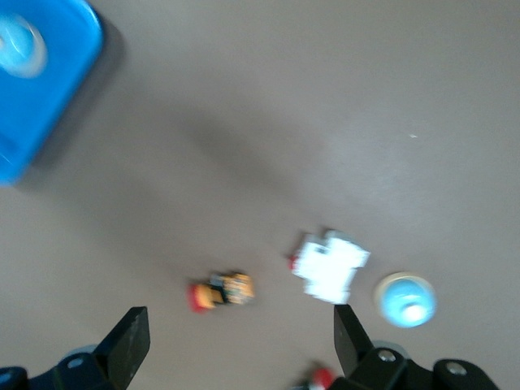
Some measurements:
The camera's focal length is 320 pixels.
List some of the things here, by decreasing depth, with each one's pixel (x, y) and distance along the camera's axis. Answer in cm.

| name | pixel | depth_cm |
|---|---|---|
| orange black toy figure | [235, 288] | 40.0 |
| blue plastic tray | [71, 30] | 38.8 |
| white toy figure | [328, 266] | 37.1 |
| blue round cap | [409, 301] | 36.5 |

